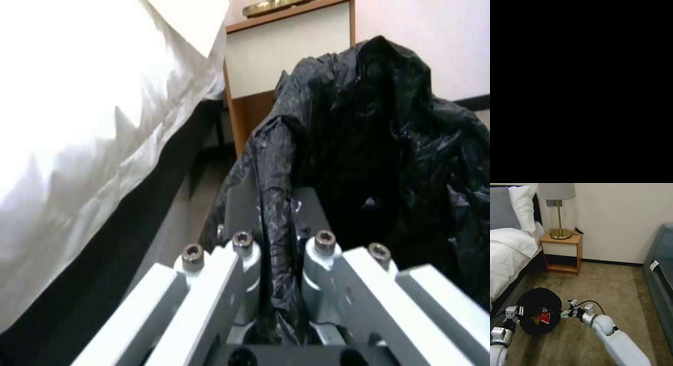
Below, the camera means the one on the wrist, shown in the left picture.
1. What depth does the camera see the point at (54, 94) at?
roughly 22.6cm
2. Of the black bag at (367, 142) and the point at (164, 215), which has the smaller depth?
the black bag at (367, 142)
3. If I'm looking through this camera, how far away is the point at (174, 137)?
roughly 55.7cm
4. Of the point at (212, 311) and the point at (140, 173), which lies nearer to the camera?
the point at (212, 311)
